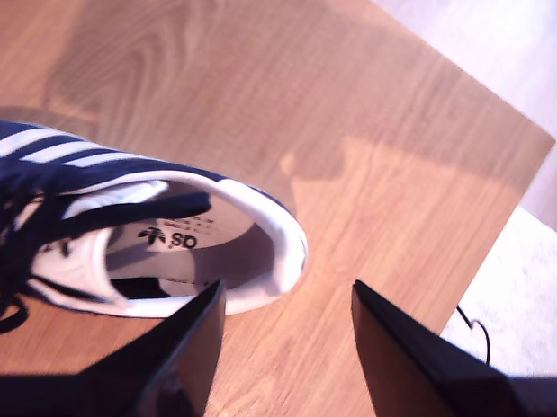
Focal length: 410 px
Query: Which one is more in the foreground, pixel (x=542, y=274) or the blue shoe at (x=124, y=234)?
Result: The blue shoe at (x=124, y=234), I think.
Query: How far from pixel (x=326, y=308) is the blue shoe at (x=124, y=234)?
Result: It's about 14.3 cm.
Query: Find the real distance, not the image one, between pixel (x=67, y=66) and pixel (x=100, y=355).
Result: It comes to 19.2 cm.
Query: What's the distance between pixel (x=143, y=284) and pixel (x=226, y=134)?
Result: I get 11.3 cm.
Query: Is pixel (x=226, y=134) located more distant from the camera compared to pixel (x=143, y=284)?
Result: Yes.
